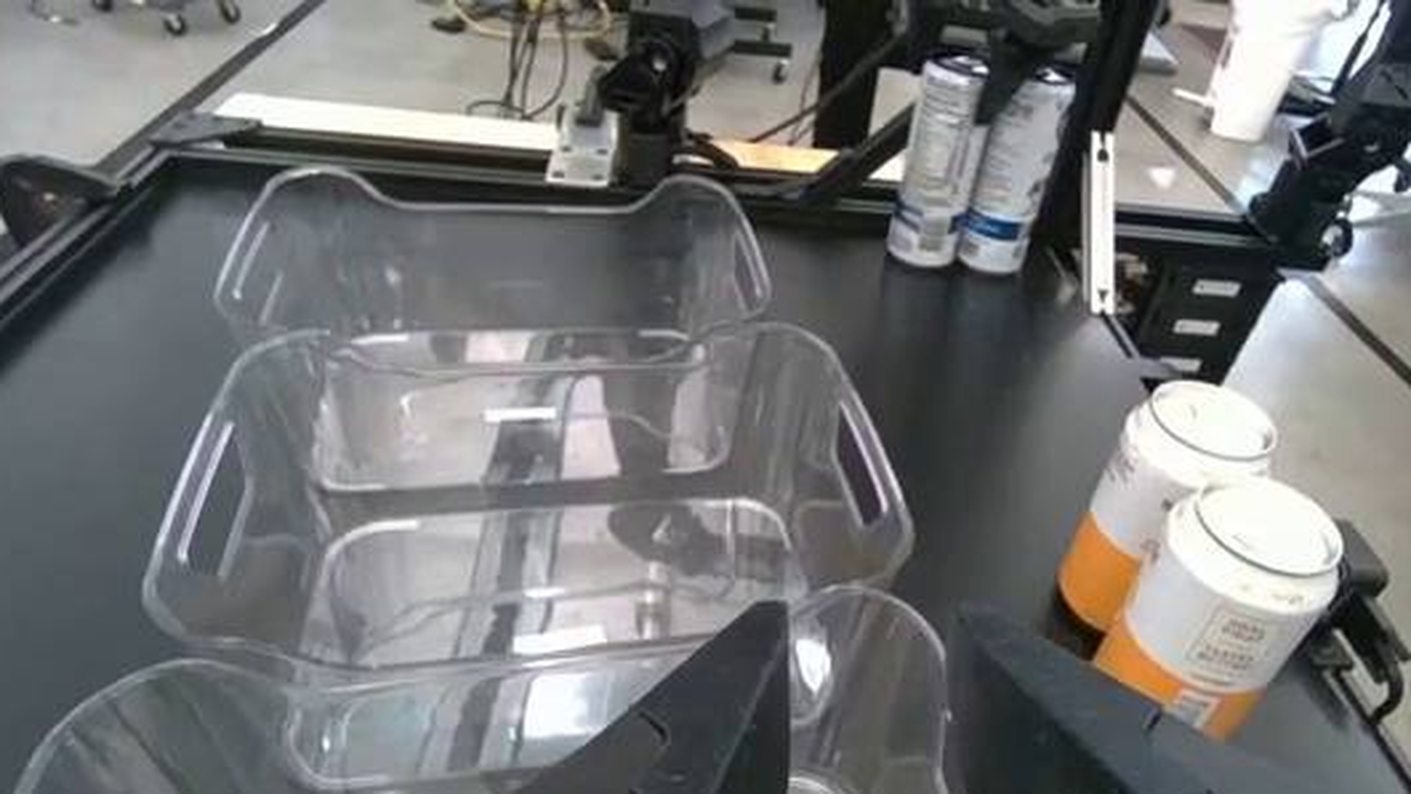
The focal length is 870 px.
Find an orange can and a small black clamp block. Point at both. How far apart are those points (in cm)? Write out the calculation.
Orange can: at (1199, 438), depth ~ 36.2 cm
Small black clamp block: at (43, 187), depth ~ 58.3 cm
Gap across the image ~ 71.0 cm
Depth gap = 58.3 - 36.2 = 22.1 cm
Total distance = sqrt(gap across the image**2 + depth gap**2) = sqrt(71.0**2 + 22.1**2) = 74.4 cm
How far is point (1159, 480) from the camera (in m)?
0.367
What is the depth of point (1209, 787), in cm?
6.1
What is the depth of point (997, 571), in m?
0.464
